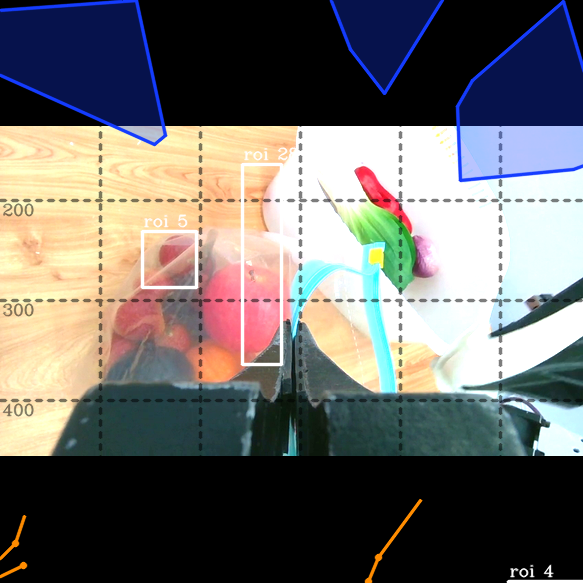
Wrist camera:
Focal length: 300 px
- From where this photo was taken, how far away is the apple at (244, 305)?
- 22.8 cm
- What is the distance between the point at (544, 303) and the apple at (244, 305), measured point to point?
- 18.6 cm
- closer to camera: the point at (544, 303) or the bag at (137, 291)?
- the point at (544, 303)
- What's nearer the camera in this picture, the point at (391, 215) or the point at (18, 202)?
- the point at (18, 202)
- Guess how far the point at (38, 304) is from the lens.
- 26.9 cm
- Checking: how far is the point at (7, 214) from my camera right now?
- 26.8 cm
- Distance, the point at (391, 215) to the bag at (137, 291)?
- 34.7 cm
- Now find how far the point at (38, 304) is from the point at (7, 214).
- 8.6 cm
